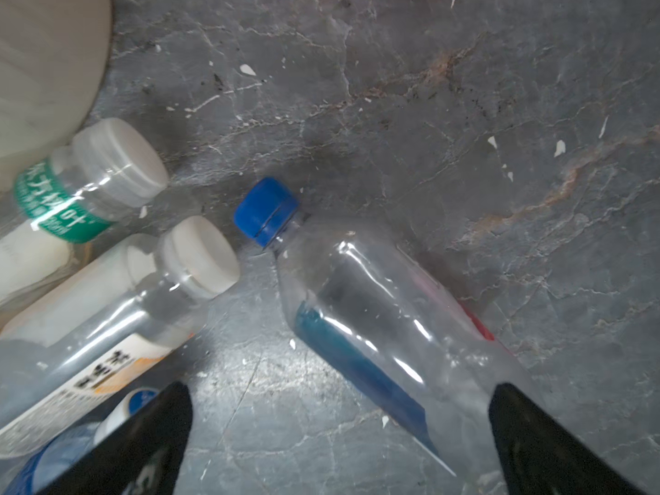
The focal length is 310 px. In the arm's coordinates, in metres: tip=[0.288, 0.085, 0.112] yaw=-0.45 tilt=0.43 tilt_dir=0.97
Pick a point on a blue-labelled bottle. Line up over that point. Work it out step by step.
Blue-labelled bottle: at (348, 321)
Where the gripper would land: (332, 334)
Offset right in the picture ≈ 0.007 m
Offset up in the picture ≈ 0.006 m
Picture right, in the arm's axes = (cos(yaw), sin(yaw)) = (cos(-0.45), sin(-0.45)) = (0.900, -0.435)
Picture up, in the arm's axes = (-sin(yaw), cos(yaw)) = (0.435, 0.900)
Move = offset right × picture right + offset up × picture up = 0.007 × (0.900, -0.435) + 0.006 × (0.435, 0.900) = (0.009, 0.002) m
Goal = tip + move = (0.288, 0.085) + (0.009, 0.002) = (0.297, 0.087) m
Length of the move = √(0.009² + 0.002²) = 0.009 m
Lined up to begin with (within 0.02 m)? 0.009 < 0.02, so yes
